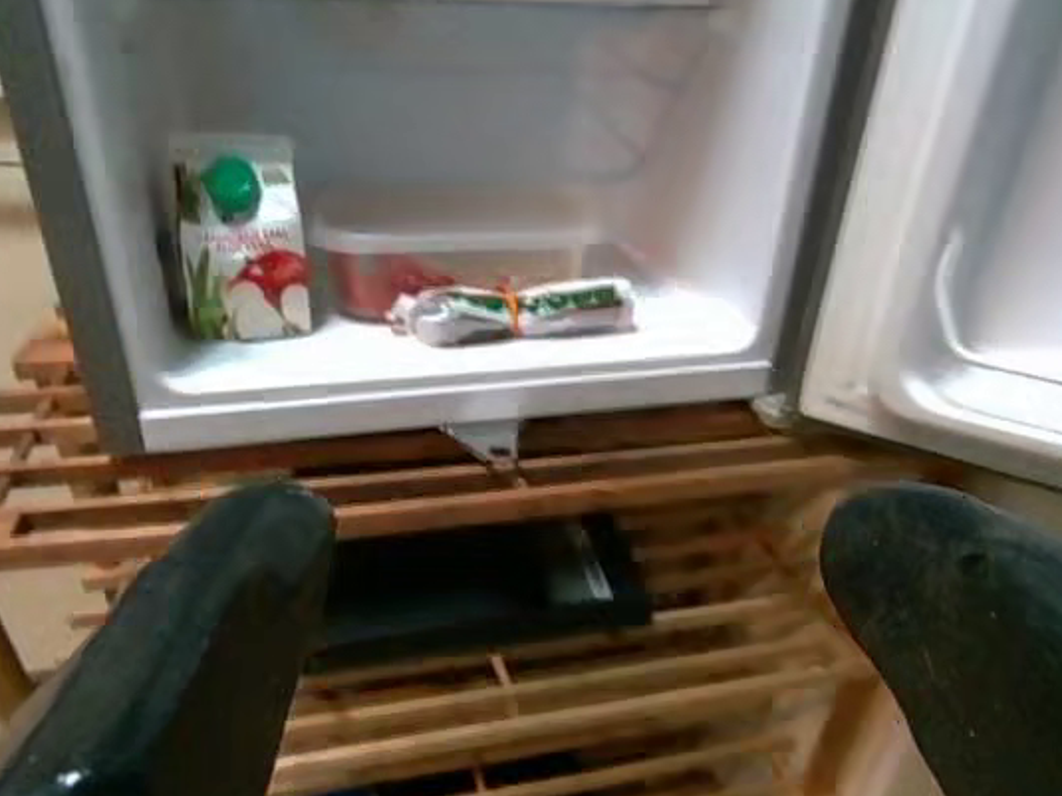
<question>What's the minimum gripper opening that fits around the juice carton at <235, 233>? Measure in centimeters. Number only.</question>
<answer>6.7</answer>
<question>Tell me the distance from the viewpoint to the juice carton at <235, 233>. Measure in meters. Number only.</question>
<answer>0.438</answer>
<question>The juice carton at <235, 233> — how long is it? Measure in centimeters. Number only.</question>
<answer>11.4</answer>
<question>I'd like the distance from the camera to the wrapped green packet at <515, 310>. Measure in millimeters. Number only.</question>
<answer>484</answer>
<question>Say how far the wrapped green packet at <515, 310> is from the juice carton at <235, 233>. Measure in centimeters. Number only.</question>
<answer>16.5</answer>
